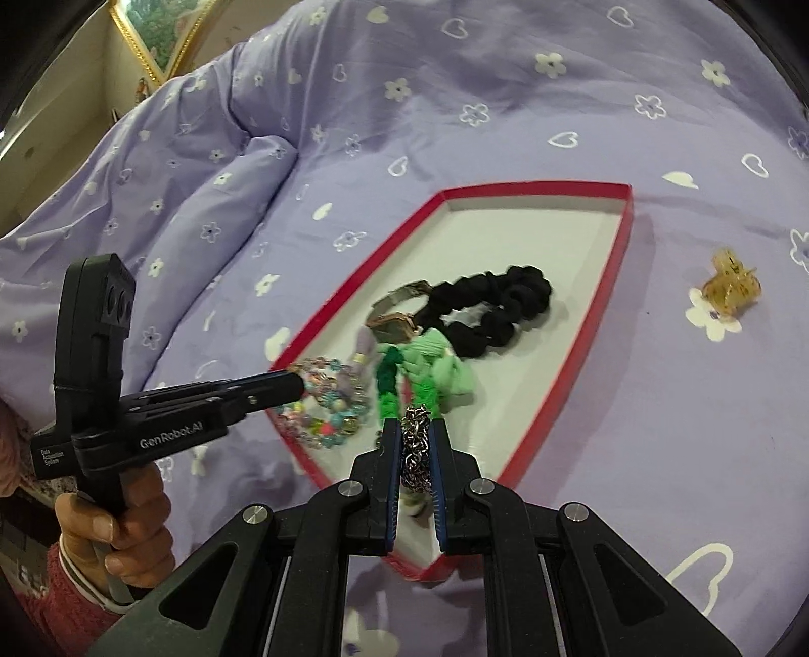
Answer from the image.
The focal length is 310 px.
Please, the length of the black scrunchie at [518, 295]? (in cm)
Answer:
I'd guess 8 centimetres.
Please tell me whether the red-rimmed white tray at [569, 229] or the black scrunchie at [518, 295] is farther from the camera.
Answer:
The red-rimmed white tray is further.
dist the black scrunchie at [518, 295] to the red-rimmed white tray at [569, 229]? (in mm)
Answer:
About 103 millimetres.
